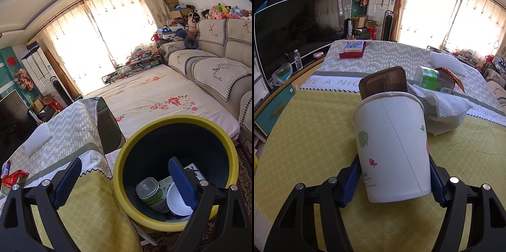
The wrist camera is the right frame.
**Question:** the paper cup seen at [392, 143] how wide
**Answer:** 5.6 cm.

